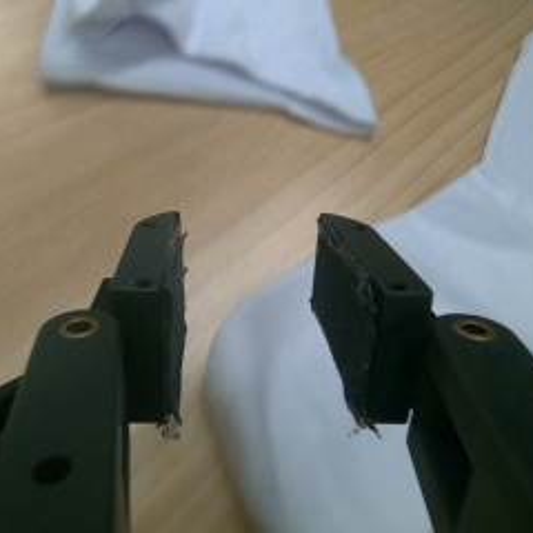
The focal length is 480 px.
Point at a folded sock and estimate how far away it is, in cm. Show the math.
Position in the image: (214, 52)
Edge pixels: (50, 20), (359, 71)
Apparent size = sqrt((359 - 50)^2 + (71 - 20)^2) = 313 px
Real size ≈ 13.2 cm
Distance = focal length * real size / apparent size = 480 * 13.2 / 313 = 20.2 cm
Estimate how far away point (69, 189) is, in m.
0.171
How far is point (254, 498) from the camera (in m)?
0.134
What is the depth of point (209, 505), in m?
0.132
